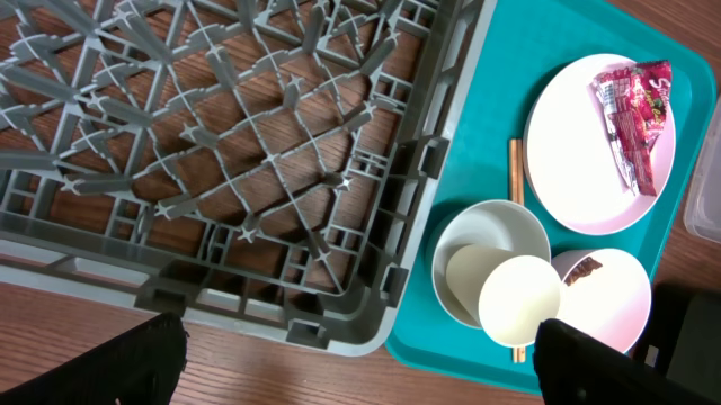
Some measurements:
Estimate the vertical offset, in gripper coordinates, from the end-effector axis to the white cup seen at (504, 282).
down: 111 mm

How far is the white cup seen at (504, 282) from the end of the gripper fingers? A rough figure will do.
225 mm

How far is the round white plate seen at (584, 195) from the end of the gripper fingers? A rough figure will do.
387 mm

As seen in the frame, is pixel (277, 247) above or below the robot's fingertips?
above

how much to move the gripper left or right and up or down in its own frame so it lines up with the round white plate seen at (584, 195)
right: 241 mm, down: 93 mm

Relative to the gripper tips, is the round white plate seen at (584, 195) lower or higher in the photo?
higher

